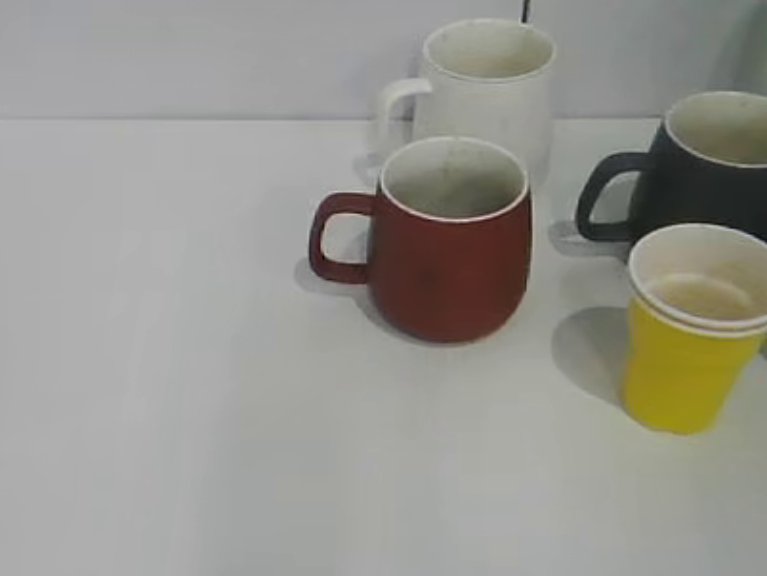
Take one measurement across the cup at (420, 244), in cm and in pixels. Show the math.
Physical size ≈ 10.6 cm
Edges: (420, 142), (420, 338)
Size in the image = 338 - 142 = 196 px
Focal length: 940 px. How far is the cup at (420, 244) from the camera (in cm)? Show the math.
Distance from the camera = focal length * physical size / size in the image = 940 * 10.6 / 196 = 50.8 cm
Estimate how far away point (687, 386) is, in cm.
43.9
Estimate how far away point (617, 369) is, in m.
0.498
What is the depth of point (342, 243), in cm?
57.8
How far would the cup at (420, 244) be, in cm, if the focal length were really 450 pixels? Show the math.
Distance from the camera = focal length * physical size / size in the image = 450 * 10.6 / 196 = 24.3 cm
